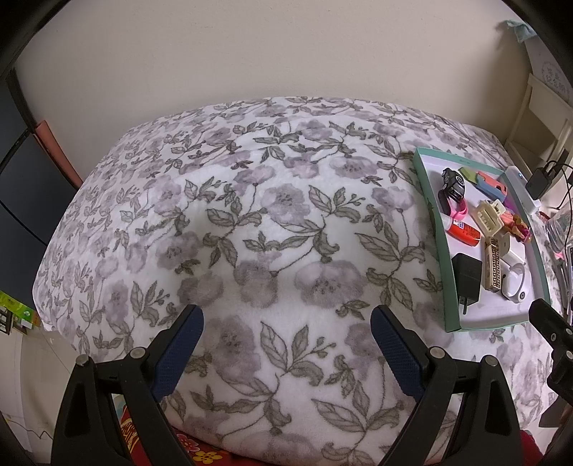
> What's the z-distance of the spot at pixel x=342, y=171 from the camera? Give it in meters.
Around 0.318 m.
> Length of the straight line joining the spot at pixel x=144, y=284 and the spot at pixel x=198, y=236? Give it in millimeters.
About 107 mm.
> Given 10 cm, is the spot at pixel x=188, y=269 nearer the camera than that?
no
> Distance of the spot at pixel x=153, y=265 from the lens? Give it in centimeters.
Roughly 27.4 cm from the viewpoint.
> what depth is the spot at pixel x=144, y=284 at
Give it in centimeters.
Maybe 26.1 cm.
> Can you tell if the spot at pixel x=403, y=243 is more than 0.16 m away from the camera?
yes
